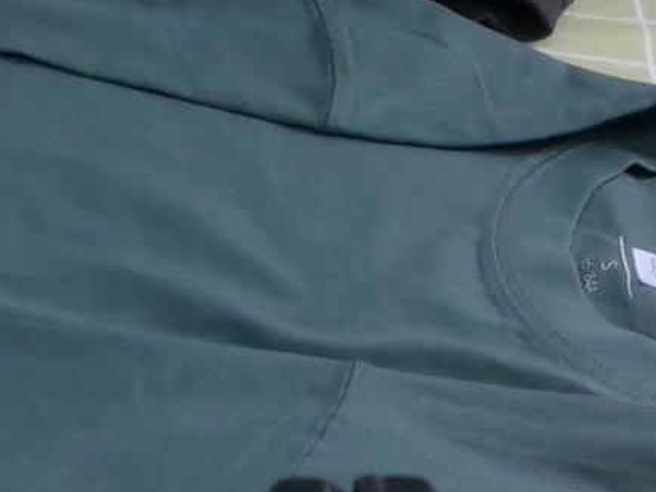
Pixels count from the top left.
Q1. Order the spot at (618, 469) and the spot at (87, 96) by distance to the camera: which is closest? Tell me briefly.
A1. the spot at (618, 469)

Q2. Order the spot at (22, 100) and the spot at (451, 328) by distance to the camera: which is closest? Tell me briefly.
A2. the spot at (451, 328)

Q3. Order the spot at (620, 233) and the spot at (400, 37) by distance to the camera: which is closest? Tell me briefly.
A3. the spot at (620, 233)

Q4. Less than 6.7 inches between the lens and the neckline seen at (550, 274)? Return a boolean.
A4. False

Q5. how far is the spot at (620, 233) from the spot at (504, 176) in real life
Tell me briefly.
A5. Approximately 1.7 inches.

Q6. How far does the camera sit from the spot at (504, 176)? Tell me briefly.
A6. Around 18.0 inches.

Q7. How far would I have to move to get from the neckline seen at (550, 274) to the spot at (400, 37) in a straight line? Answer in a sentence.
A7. I'd say 5.6 inches.

